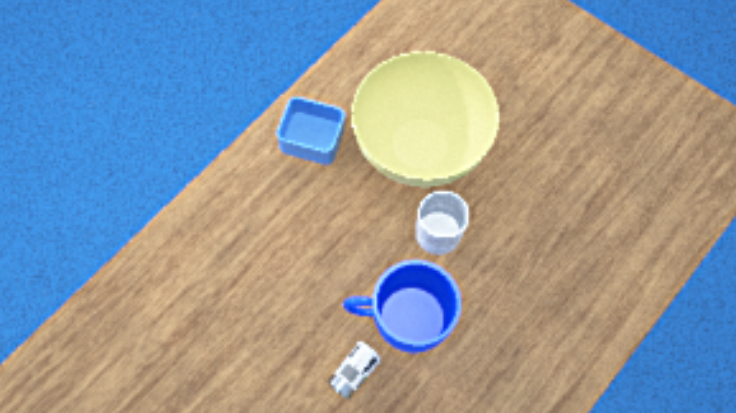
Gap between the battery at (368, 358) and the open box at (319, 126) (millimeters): 249
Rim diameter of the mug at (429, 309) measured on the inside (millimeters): 90
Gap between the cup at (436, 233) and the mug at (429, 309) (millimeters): 41
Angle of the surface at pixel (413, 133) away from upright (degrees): 88
